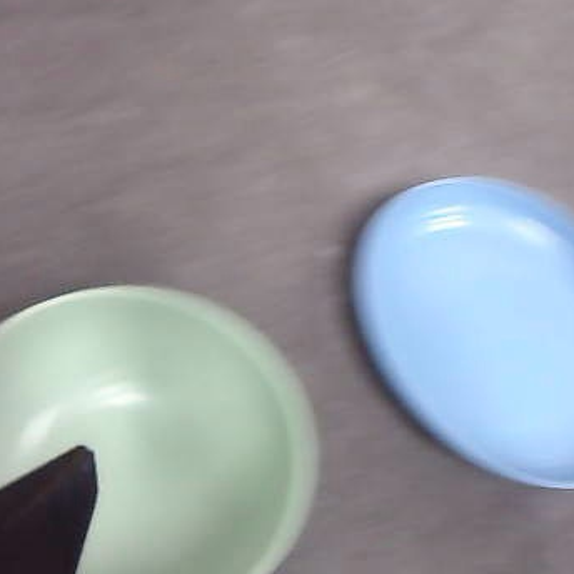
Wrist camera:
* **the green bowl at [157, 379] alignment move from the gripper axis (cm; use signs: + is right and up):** [-10.4, -9.5]
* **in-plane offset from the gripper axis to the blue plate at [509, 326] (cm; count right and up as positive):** [7.8, -11.7]
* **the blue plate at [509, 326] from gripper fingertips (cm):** 34.8
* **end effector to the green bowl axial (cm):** 20.8
